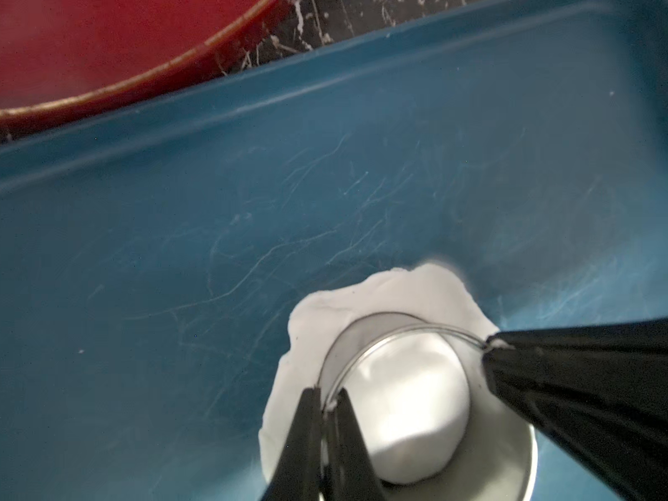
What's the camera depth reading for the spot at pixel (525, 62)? 12.1 cm
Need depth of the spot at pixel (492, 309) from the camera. 11.6 cm
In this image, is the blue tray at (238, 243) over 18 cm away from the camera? No
